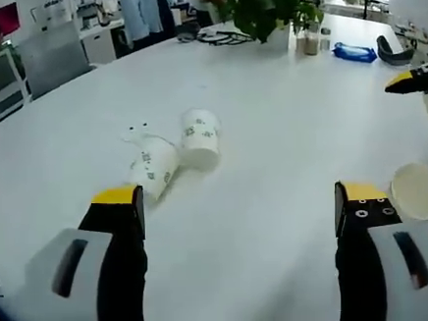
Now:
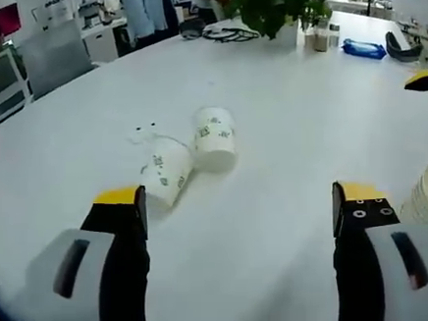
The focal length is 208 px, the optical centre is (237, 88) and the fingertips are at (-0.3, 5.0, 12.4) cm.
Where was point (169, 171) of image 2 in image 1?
[156, 167]
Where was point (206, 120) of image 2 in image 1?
[192, 121]
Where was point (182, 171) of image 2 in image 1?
[168, 168]
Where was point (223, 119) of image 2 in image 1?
[207, 120]
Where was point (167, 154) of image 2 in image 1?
[155, 152]
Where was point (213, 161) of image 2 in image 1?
[198, 159]
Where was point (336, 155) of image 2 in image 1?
[321, 156]
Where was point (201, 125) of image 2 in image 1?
[187, 125]
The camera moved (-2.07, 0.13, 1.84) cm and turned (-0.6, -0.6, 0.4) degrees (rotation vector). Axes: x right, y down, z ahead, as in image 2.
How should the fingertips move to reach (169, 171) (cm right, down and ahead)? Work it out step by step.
Match in image 1: (156, 167)
Lens distortion: too large to triangulate
Depth: about 23.5 cm
Right of the camera: about -8.5 cm
Down from the camera: about 10.2 cm
Offset = (right, down, depth) - fingertips = (-8.5, 10.2, 23.5) - (-0.3, 5.0, 12.4) = (-8.2, 5.2, 11.1) cm
Between the fingers? no
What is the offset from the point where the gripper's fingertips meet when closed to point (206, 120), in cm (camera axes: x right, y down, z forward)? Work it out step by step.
Match in image 1: (192, 121)
Lens distortion: too large to triangulate
Depth: about 31.0 cm
Right of the camera = (x - centre x) * depth / focal length = (206 - 237) * 31.0 / 208 = -4.6 cm
Down from the camera = (y - centre y) * depth / focal length = (120 - 88) * 31.0 / 208 = 4.8 cm
Offset = (right, down, depth) - fingertips = (-4.6, 4.8, 31.0) - (-0.3, 5.0, 12.4) = (-4.3, -0.2, 18.6) cm
Between the fingers? no
